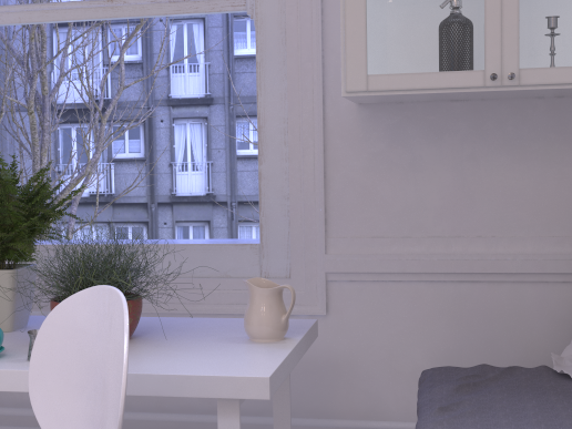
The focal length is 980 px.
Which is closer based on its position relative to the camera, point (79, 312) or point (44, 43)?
point (79, 312)

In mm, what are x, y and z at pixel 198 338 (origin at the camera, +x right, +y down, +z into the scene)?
(-223, 319, 2509)

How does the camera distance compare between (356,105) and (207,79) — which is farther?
(207,79)

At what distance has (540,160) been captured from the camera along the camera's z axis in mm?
2928

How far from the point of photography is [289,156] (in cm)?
305

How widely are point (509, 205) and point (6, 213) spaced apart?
1.45 m

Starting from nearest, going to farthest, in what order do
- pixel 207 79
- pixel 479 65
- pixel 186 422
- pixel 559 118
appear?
1. pixel 479 65
2. pixel 559 118
3. pixel 186 422
4. pixel 207 79

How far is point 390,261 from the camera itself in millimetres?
2996

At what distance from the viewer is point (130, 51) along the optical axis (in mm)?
6574

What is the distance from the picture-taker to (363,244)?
3.02 metres

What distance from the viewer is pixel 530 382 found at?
8.41 feet

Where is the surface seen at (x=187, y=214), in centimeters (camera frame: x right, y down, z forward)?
(-66, 0, 658)

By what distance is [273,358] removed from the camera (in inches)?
88.5

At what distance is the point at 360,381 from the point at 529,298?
1.86ft

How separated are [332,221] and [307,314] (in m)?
0.30

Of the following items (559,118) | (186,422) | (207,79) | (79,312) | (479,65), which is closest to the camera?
(79,312)

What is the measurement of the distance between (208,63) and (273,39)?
3.48m

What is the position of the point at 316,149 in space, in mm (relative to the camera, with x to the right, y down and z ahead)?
(92, -200, 3027)

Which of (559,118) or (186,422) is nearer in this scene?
(559,118)

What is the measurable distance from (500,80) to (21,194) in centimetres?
133

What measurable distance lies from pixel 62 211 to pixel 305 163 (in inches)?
30.0

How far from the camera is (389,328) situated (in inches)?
119

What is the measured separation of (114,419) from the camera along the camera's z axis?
1.78m
